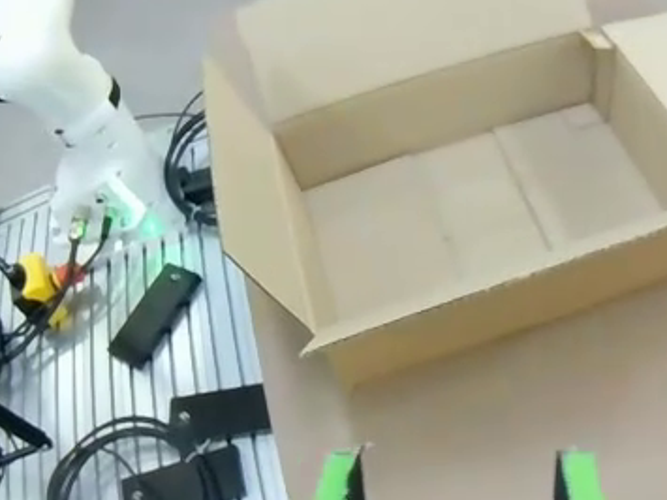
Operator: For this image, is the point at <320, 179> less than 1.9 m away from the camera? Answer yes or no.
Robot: yes
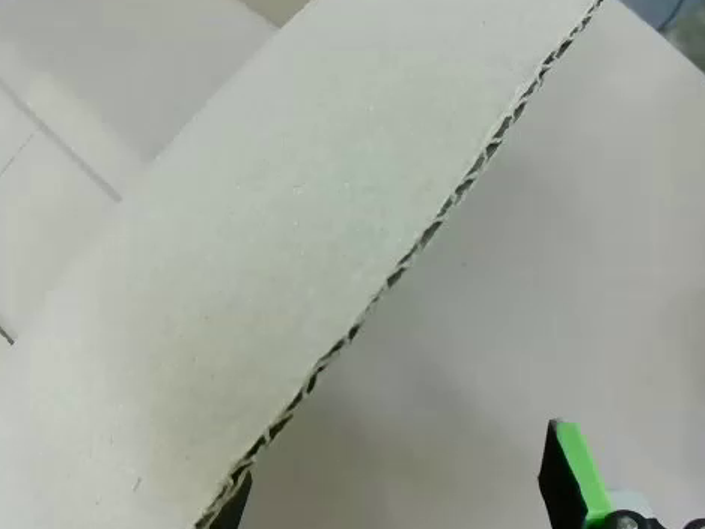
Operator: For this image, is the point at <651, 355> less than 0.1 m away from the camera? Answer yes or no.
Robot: no
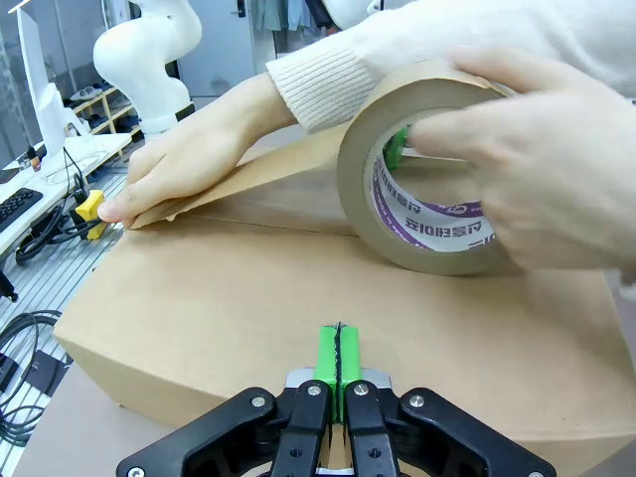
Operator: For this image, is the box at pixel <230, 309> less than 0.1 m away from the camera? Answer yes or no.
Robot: no
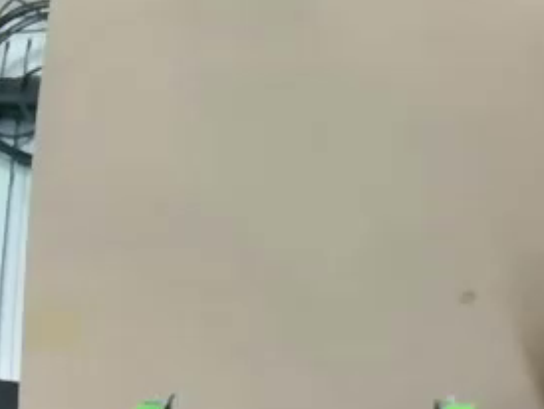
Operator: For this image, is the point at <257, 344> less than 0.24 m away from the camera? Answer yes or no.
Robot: no
